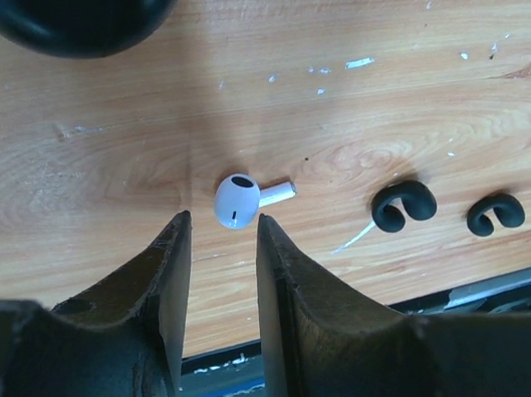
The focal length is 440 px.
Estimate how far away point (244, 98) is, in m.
0.125
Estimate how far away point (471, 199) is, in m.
0.216
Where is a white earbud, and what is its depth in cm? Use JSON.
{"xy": [239, 200], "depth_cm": 14.6}
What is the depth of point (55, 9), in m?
0.068
